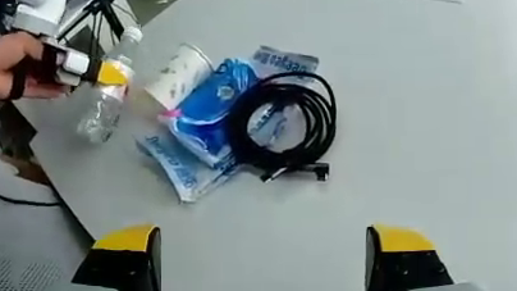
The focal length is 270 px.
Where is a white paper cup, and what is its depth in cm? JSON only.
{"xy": [190, 66], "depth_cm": 32.5}
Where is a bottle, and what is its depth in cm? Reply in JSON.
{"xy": [96, 126], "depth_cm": 33.1}
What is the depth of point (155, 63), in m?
0.478
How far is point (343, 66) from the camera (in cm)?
32.4
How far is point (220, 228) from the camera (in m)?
0.217
